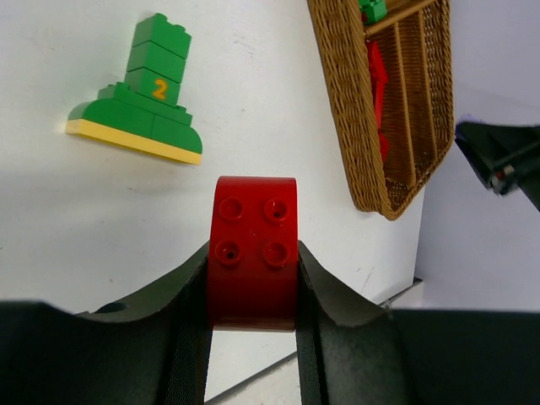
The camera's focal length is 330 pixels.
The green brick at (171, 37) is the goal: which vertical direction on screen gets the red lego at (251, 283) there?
up
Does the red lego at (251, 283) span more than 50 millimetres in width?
no
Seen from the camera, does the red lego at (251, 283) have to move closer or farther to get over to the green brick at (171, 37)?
farther
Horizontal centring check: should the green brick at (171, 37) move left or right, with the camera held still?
right
